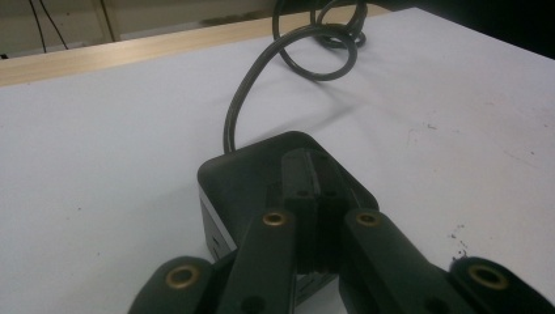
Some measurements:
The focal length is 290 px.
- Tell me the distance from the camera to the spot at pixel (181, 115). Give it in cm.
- roughly 22.8 cm
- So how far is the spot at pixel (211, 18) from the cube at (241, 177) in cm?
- roughly 158.6 cm
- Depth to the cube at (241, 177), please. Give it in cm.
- roughly 11.6 cm
